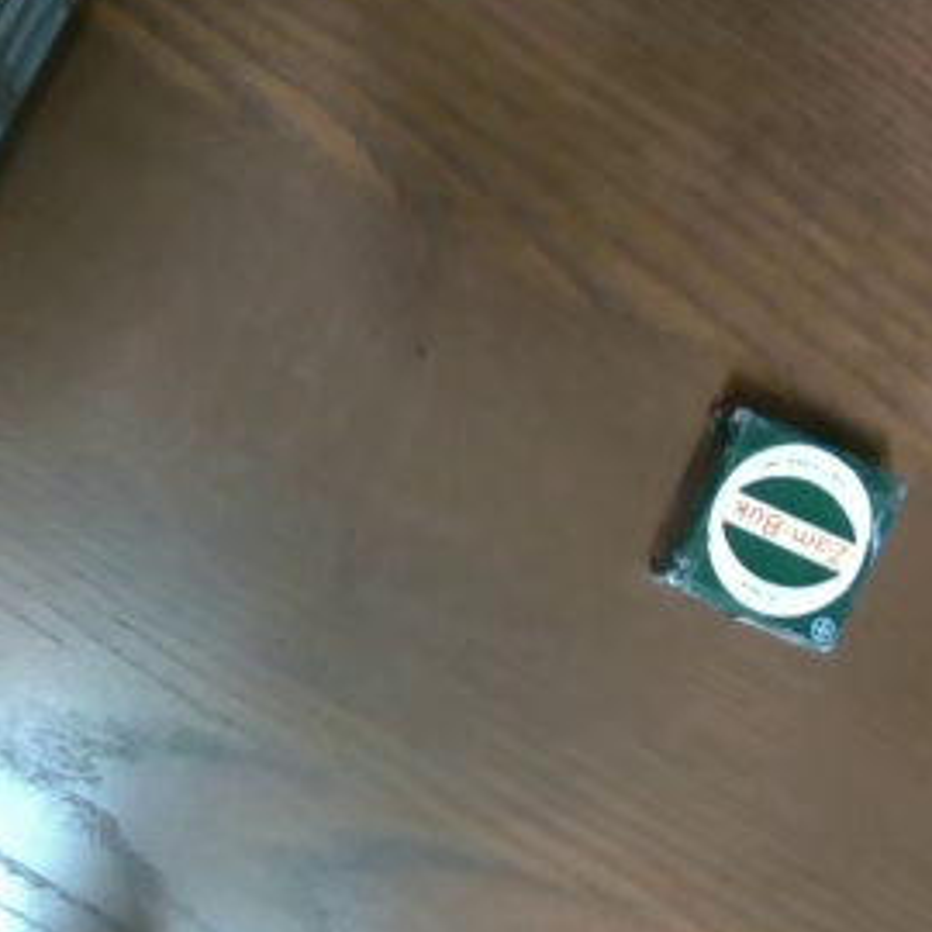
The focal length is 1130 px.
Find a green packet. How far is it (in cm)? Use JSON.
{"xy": [774, 540], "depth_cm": 36.3}
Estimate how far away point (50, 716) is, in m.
0.38
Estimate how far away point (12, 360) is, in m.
0.36
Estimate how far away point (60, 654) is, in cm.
37.4
